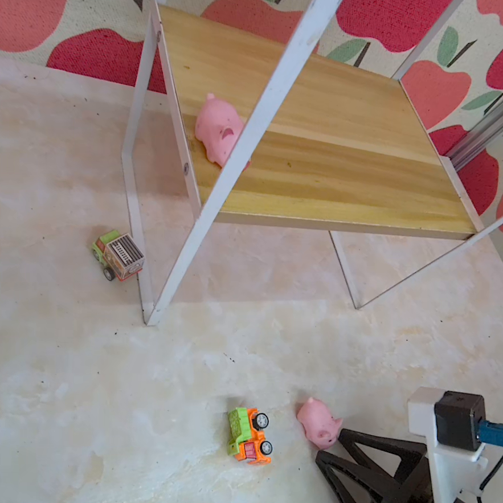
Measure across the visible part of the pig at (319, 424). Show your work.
Actual size ≈ 4.5 cm
Edge pixels: (300, 408), (336, 438)
Size in pixels = √((336 - 300)² + (438 - 408)²) = 47 px
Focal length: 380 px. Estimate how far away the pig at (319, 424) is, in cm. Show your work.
Distance = focal length · actual size / size in pixels = 380 · 4.5 / 47 = 36.4 cm
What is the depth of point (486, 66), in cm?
64.3
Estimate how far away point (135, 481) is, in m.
0.314
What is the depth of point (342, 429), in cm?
40.2
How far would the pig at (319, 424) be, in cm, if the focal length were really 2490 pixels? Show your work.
Distance = focal length · actual size / size in pixels = 2490 · 4.5 / 47 = 238.4 cm
